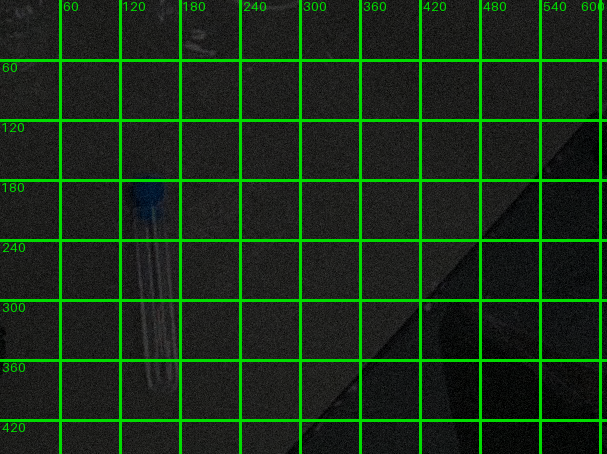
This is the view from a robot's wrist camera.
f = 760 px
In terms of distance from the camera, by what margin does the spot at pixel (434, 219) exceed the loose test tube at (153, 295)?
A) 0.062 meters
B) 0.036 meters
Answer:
A) 0.062 meters
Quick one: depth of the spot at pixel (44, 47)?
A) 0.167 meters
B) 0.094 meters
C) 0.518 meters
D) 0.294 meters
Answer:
D) 0.294 meters
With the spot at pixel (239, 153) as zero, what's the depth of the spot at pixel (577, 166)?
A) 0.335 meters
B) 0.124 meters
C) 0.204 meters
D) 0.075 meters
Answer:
D) 0.075 meters
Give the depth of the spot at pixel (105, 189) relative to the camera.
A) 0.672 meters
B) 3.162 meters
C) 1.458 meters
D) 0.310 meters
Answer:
D) 0.310 meters
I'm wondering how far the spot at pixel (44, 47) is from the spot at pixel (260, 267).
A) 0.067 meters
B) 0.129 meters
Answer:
B) 0.129 meters
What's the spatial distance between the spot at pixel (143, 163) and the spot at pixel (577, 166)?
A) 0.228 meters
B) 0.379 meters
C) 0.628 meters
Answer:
A) 0.228 meters
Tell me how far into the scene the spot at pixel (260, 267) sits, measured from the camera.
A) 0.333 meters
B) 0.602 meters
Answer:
A) 0.333 meters
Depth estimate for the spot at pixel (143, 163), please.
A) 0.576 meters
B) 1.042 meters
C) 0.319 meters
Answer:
C) 0.319 meters
